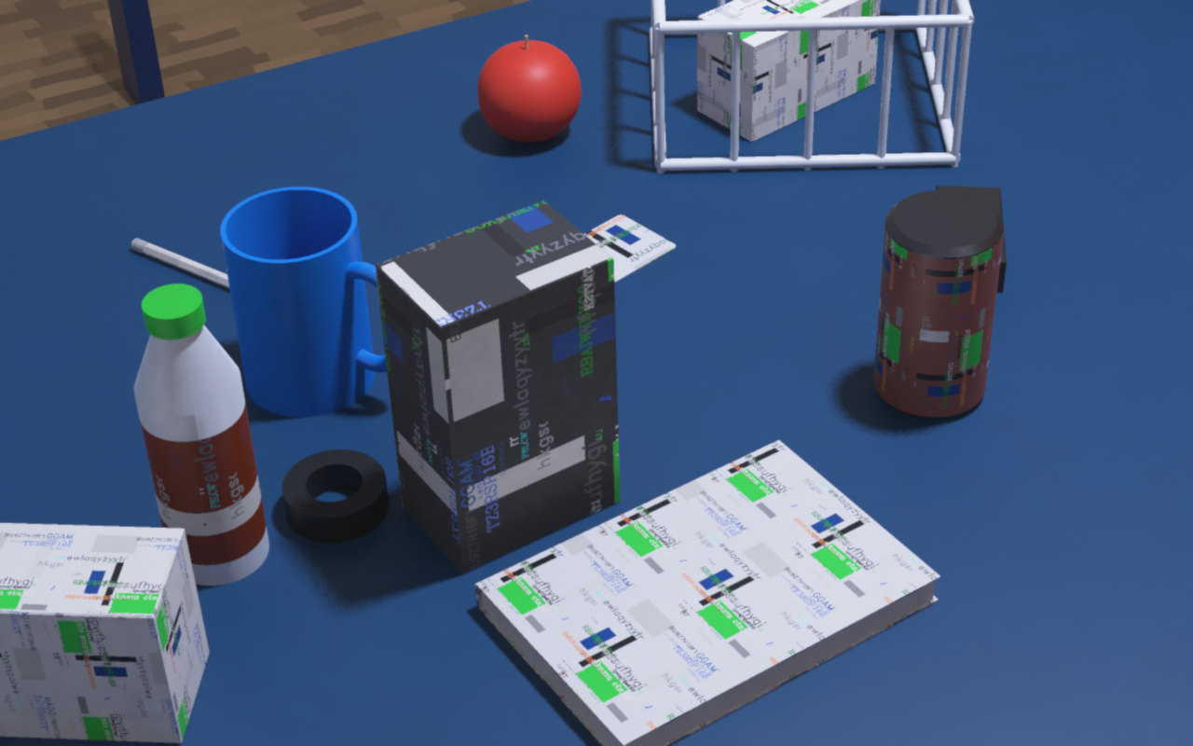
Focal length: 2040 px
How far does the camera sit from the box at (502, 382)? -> ~105 cm
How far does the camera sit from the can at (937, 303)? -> ~114 cm
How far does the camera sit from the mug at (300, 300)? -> ~116 cm
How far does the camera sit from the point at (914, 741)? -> ~100 cm
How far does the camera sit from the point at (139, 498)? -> ~116 cm
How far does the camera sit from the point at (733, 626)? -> ~104 cm
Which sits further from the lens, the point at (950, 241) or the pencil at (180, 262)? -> the pencil at (180, 262)
